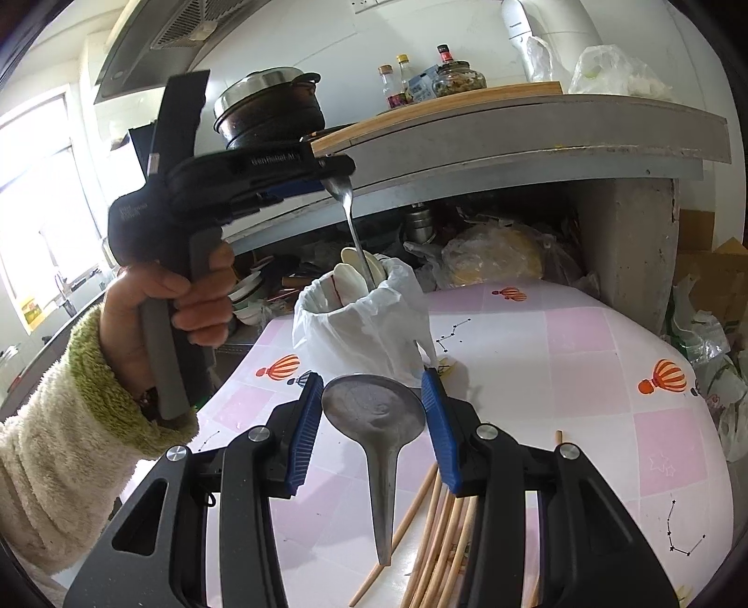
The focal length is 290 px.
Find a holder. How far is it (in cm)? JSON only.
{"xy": [370, 323], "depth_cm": 23.7}
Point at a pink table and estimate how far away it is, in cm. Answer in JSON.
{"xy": [585, 374], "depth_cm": 26.1}
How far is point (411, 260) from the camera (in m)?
0.79
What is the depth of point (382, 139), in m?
0.31
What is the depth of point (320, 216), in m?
0.45
